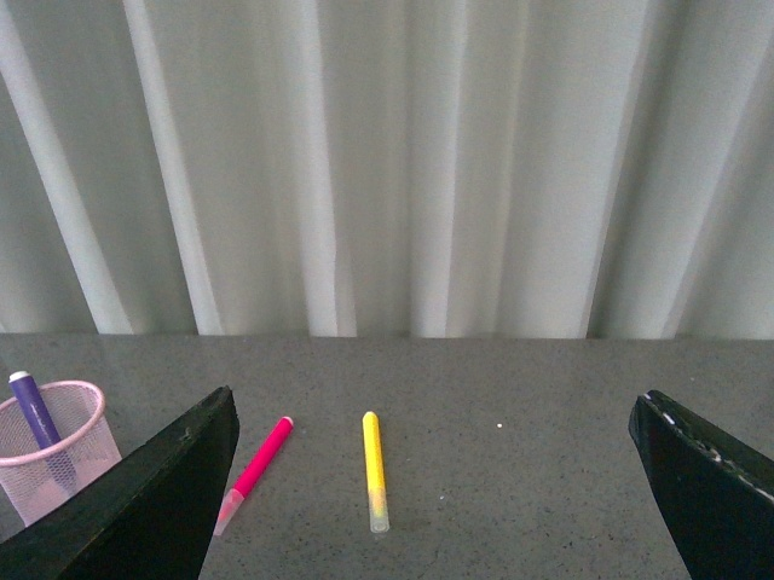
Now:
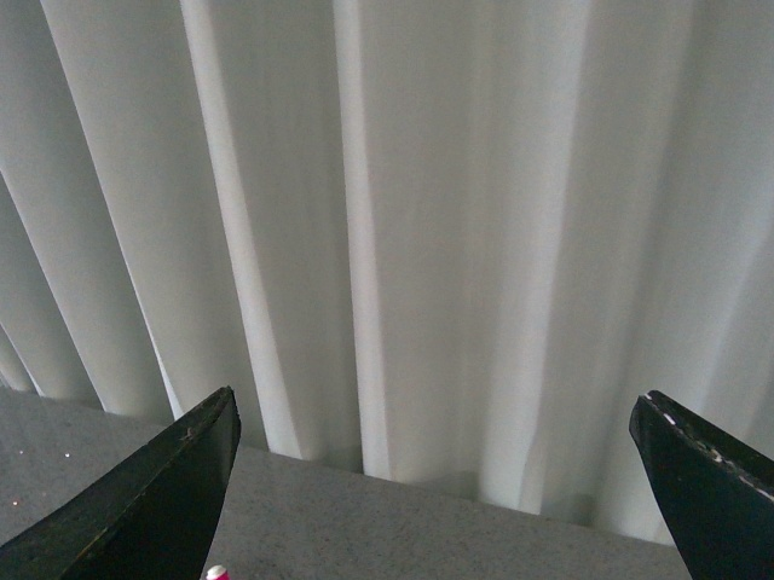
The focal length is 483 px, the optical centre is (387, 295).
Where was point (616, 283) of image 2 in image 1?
[382, 100]
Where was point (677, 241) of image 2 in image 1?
[419, 52]
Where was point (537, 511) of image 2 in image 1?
[355, 331]
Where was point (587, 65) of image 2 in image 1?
out of view
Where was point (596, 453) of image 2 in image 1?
[396, 270]
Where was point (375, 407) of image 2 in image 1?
[194, 251]
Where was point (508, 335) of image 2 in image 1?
[300, 154]
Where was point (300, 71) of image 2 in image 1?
out of view
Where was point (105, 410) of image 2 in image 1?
out of view
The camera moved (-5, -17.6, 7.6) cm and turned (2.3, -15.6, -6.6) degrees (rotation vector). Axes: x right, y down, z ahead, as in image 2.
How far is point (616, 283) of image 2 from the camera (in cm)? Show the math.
Same point in image 1: (382, 100)
Lens distortion: small
Corrected for the turn = (382, 100) rotated by (-2.3, 15.6, 6.6) degrees = (538, 123)
Shift in y = 123 - 283 = -160 px
Pixels from centre = 123 - 295 = -172 px
Depth = (focal length × move down - pixels from centre × move ahead) / shift = (483 × (-17.6) - (-172) × 7.6) / (-160) = (-8500.8 - (-1307.2)) / (-160) = -7193.6 / (-160) = 45.0 cm
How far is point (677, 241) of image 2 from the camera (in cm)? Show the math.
Same point in image 1: (419, 52)
Lens distortion: small
Corrected for the turn = (419, 52) rotated by (-2.3, 15.6, 6.6) degrees = (584, 74)
Shift in y = 74 - 241 = -167 px
Pixels from centre = 74 - 295 = -221 px
Depth = (focal length × move down - pixels from centre × move ahead) / shift = (483 × (-17.6) - (-221) × 7.6) / (-167) = (-8500.8 - (-1679.6)) / (-167) = -6821.2 / (-167) = 40.8 cm
